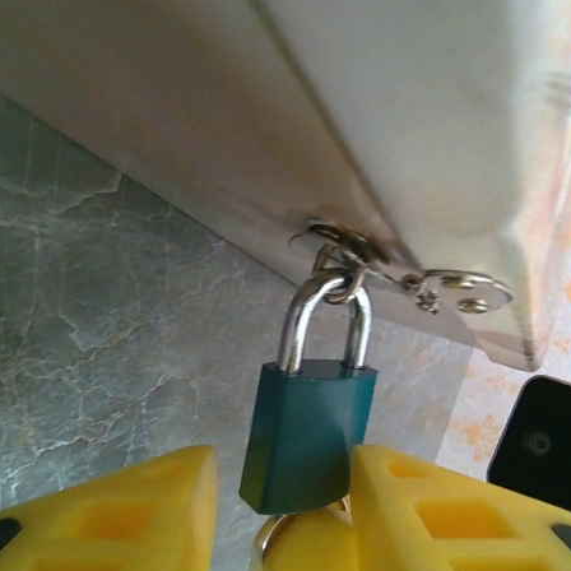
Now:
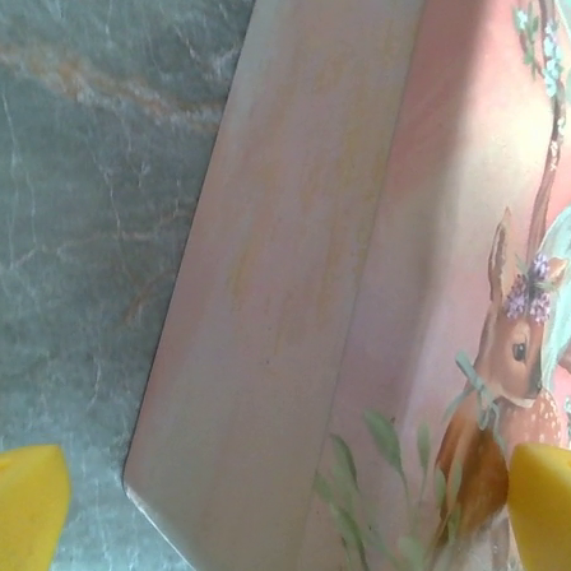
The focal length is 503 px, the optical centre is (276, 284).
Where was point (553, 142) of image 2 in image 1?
out of view
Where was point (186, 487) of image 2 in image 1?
out of view
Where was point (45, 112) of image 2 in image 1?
out of view
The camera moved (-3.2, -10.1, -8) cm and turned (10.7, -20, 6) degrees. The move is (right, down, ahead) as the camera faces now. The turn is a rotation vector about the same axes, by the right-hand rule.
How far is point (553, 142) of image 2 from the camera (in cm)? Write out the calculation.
Same point in image 1: out of view, so can't triangulate
Depth: about 8.9 cm
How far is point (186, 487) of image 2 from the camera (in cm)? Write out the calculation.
Same point in image 1: out of view, so can't triangulate
Depth: about 10.5 cm
